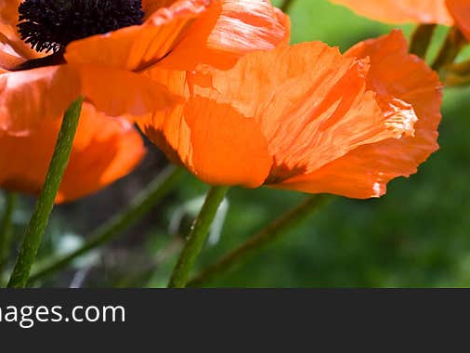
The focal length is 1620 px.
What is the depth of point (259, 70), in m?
0.493
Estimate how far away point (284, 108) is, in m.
0.495
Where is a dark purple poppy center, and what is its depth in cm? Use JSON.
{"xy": [76, 9], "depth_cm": 49.6}
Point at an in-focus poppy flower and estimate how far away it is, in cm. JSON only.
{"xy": [66, 55], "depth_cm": 45.2}
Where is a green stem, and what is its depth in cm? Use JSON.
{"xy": [45, 197], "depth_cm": 46.5}
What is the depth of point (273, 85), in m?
0.493
